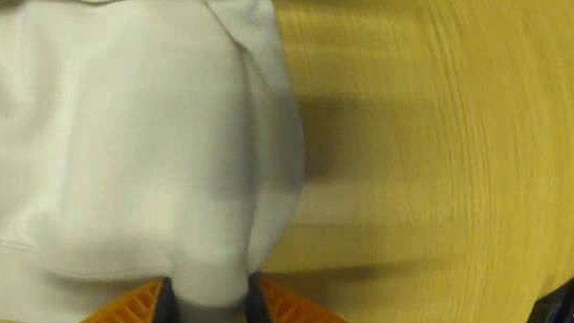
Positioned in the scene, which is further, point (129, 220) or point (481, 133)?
point (481, 133)

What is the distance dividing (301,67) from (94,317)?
0.473 ft

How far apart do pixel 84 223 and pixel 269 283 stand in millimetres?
83

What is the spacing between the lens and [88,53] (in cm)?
12.2

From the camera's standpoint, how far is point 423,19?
0.518 ft

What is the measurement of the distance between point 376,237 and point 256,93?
9.2cm

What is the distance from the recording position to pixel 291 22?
0.15m

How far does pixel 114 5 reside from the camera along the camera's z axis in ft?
0.40

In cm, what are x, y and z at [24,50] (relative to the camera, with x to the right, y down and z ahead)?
(-12.3, -5.9, 11.7)

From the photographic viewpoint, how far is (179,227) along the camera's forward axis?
0.420ft

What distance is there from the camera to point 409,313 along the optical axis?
0.510ft

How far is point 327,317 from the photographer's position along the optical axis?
0.11m

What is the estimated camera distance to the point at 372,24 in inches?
6.02

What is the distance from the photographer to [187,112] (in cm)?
12.8

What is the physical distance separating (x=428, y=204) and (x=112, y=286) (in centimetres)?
15.1

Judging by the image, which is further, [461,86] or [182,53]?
[461,86]

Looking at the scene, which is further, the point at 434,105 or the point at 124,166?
the point at 434,105

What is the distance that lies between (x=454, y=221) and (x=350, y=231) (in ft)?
0.20

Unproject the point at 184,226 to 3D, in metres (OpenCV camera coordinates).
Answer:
(-0.039, 0.030, 0.128)

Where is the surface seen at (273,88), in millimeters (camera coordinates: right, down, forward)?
(-5, -34, 135)
